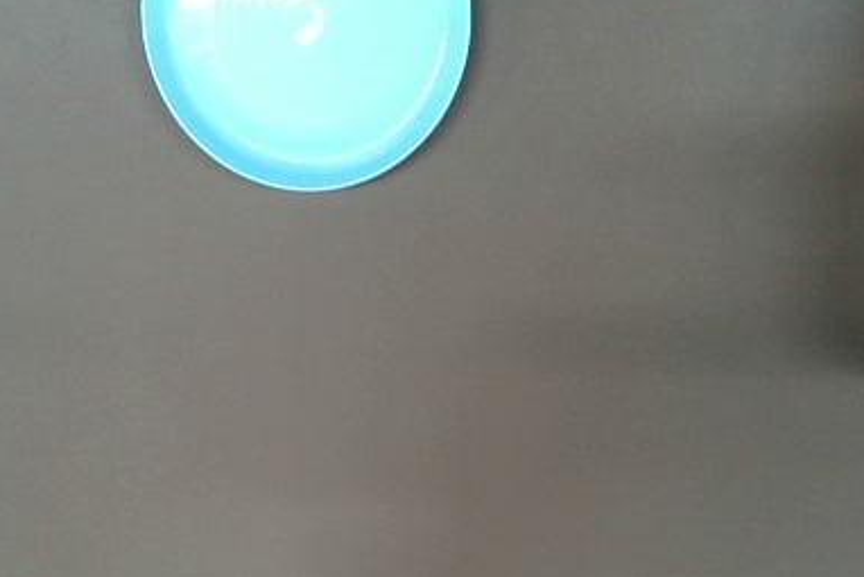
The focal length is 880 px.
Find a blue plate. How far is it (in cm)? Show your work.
Position in the image: (306, 12)
Opposite edges: (141, 12), (471, 12)
Apparent size = 471 - 141 = 330 px
True size ≈ 18.4 cm
Distance = focal length * true size / apparent size = 880 * 18.4 / 330 = 49.1 cm
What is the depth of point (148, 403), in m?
0.590
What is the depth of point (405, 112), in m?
0.505
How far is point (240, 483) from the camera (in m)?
0.606
